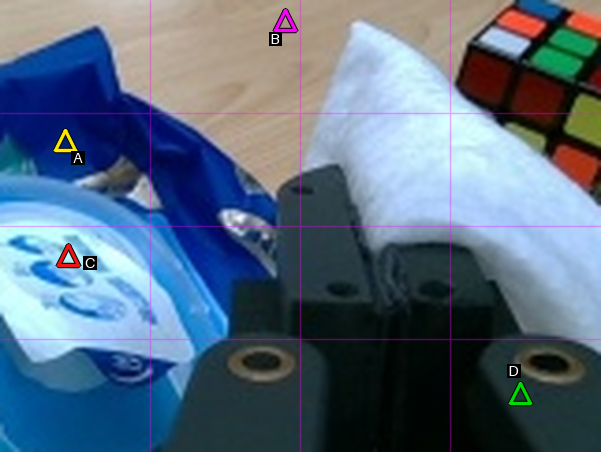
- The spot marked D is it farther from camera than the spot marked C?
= no
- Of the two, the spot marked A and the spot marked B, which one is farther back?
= spot marked B
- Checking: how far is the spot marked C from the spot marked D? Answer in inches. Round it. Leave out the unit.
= 6
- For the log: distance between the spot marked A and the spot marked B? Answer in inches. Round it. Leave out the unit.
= 6
